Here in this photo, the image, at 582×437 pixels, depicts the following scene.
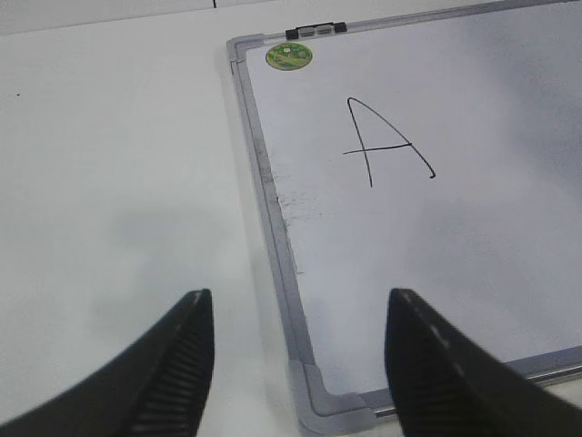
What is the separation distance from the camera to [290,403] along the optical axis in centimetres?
29.8

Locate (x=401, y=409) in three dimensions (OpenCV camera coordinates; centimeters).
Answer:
(2.6, 4.8, 10.6)

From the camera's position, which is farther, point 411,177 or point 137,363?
point 411,177

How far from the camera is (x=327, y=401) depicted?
0.934 ft

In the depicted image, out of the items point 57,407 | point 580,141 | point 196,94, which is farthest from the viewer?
point 196,94

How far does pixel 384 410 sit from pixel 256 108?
0.312 meters

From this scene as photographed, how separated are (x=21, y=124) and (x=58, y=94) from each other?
54 millimetres

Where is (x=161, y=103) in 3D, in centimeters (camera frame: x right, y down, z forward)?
(-14.2, -11.0, 49.2)

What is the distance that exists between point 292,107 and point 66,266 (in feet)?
0.849

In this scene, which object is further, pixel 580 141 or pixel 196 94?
pixel 196 94

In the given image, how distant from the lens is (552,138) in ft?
1.390

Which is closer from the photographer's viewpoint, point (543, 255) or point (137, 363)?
point (137, 363)

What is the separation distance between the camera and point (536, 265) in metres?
0.342

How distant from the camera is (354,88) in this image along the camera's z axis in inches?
18.96

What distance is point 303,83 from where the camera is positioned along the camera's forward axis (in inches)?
19.32

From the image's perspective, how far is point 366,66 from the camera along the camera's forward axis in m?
0.504

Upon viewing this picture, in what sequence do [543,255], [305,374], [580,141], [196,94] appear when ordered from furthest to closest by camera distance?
[196,94] → [580,141] → [543,255] → [305,374]

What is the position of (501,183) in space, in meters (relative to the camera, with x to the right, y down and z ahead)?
(0.184, -0.018, 0.393)

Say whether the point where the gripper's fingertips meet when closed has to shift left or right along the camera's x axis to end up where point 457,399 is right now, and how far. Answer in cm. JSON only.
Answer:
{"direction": "right", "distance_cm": 2.4}

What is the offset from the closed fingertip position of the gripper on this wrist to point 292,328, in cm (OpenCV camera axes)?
(-0.2, 5.4, 20.1)

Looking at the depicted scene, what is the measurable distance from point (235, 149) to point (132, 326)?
191 mm

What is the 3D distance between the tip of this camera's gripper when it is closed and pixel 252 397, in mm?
206

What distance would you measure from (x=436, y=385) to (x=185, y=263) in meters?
0.304

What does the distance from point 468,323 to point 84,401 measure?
29.7 cm

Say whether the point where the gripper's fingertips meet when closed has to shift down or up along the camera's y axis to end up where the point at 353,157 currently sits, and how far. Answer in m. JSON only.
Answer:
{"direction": "up", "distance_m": 0.078}

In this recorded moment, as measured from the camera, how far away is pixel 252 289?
0.349 meters

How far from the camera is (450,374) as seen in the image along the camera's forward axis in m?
0.078
